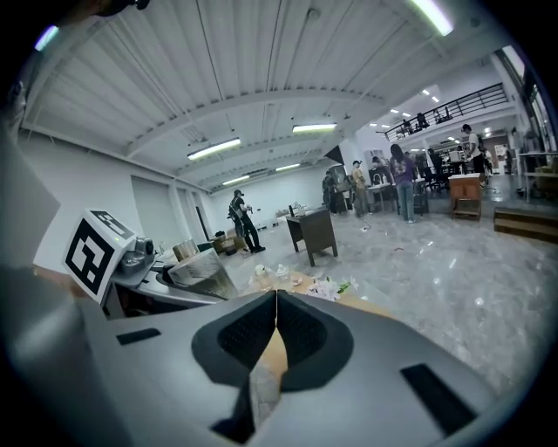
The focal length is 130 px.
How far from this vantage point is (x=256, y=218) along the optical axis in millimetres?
4795

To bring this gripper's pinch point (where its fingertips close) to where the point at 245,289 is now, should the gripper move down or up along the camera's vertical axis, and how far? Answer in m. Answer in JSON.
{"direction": "down", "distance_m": 0.830}

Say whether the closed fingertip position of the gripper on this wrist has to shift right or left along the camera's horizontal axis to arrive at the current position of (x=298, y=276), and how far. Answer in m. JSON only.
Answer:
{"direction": "right", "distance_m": 0.148}

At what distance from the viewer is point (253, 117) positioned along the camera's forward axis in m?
2.171

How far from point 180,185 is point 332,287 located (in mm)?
4672

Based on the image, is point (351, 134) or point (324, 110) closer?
point (324, 110)

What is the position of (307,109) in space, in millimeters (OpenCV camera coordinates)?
(624, -2532, 2270)

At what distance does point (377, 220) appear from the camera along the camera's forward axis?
267.6 centimetres

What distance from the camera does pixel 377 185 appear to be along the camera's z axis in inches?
119.91

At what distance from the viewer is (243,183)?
4.615 metres

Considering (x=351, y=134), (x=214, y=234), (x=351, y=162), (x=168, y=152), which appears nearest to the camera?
(x=168, y=152)

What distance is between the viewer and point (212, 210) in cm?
454.0

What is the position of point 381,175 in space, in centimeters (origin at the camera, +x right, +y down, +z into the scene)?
(291.1, -146.0, 303.9)

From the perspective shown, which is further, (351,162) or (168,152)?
(351,162)

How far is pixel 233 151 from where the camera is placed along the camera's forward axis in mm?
3253

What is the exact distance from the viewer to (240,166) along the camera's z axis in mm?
4377

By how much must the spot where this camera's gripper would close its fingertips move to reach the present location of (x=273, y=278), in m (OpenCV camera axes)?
(-0.030, 0.322, 0.803)

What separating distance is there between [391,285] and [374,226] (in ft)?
6.037

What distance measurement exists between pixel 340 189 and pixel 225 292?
549.9 centimetres

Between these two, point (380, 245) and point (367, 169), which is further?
point (367, 169)

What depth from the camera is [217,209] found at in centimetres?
456.8

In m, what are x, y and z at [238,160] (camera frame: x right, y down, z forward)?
(-1.280, -2.127, 3.870)

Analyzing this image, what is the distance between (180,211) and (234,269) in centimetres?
235.4

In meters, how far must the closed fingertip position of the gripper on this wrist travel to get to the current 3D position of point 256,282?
0.798

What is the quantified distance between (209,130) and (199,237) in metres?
3.365

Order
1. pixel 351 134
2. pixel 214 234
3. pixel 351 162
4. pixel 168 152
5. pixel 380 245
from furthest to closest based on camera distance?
pixel 214 234 > pixel 351 162 > pixel 351 134 > pixel 168 152 > pixel 380 245

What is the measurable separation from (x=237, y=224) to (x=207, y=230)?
6.993ft
